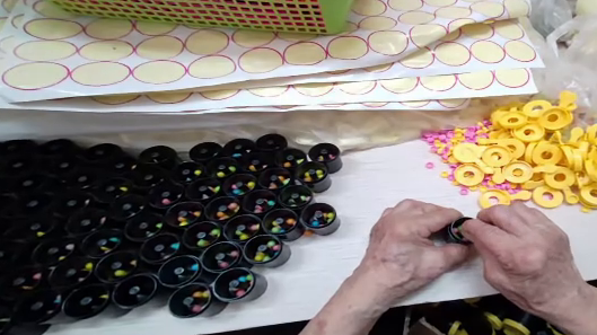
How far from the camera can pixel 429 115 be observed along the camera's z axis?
38.4cm

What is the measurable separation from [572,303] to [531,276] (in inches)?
1.72

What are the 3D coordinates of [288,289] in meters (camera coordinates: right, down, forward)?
(-0.003, 0.144, 0.357)

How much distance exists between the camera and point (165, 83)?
37.1cm

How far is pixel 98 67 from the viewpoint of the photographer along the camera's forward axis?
1.249 ft

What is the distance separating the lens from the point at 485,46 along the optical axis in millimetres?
354

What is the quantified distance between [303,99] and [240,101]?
0.058 m

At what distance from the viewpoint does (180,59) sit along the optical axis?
38.4 cm

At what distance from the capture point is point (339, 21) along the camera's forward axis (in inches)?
13.91

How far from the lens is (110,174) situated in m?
0.420

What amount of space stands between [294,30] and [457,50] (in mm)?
176

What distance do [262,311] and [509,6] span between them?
48.8 centimetres

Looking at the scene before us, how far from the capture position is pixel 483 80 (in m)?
0.347

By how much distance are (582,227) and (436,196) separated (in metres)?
0.158

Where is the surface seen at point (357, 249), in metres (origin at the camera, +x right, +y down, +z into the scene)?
(0.059, 0.105, 0.360)

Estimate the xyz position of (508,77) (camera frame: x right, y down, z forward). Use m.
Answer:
(0.229, -0.133, 0.344)

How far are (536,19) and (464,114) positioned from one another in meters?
0.231

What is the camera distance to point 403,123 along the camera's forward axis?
39.0 centimetres
